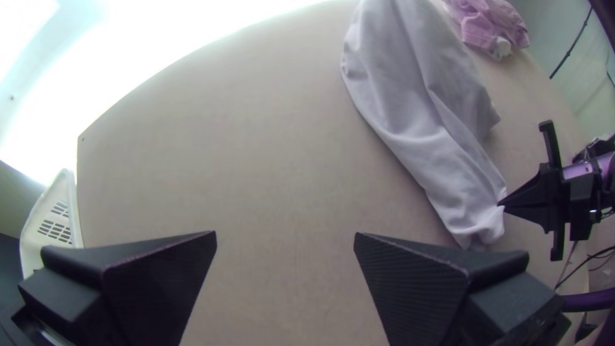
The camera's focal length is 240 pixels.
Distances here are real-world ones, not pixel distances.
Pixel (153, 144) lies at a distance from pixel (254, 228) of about 21 centimeters.
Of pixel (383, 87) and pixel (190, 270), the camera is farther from pixel (383, 87).
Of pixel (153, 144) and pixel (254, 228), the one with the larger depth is pixel (153, 144).
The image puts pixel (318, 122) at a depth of 30 centimeters.
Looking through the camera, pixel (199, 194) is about 27 centimeters away.
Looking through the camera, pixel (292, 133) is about 30 centimeters away.
